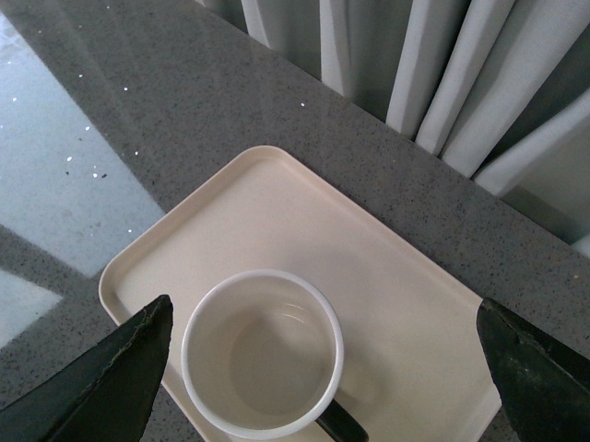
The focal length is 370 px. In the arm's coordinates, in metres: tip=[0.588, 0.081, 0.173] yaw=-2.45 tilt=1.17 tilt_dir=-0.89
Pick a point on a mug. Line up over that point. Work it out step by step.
Mug: at (263, 350)
Where the gripper would land: (292, 419)
Error right in the picture ≈ -0.023 m
Error up in the picture ≈ 0.053 m
Picture right, in the arm's axes = (cos(yaw), sin(yaw)) = (cos(-2.45), sin(-2.45)) = (-0.770, -0.638)
Picture up, in the arm's axes = (-sin(yaw), cos(yaw)) = (0.638, -0.770)
Move = error right · picture right + error up · picture up = -0.023 · (-0.770, -0.638) + 0.053 · (0.638, -0.770) = (0.052, -0.026) m
Target = tip + move = (0.588, 0.081) + (0.052, -0.026) = (0.640, 0.055) m
Distance to move = √(0.052² + (-0.026)²) = 0.058 m
Lined up before the move (within 0.02 m)? 0.058 ≥ 0.02, so no
